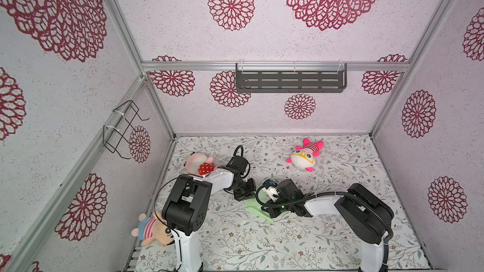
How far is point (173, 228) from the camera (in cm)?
55.2
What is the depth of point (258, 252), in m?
0.83
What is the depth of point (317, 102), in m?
1.14
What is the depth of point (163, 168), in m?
1.15
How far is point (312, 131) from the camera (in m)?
1.28
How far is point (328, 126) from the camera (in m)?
1.26
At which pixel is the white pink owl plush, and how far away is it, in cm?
(304, 158), 103.0 cm
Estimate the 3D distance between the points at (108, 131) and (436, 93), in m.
1.23
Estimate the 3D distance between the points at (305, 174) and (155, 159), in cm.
77.1
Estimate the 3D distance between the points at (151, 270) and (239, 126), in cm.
79.7
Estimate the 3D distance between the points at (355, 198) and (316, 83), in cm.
58.0
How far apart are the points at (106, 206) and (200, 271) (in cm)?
41.9
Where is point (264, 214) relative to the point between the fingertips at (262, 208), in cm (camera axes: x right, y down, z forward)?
1.0, 1.9, -2.6
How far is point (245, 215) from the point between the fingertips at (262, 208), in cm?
8.0
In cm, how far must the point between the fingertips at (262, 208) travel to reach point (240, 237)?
15.3
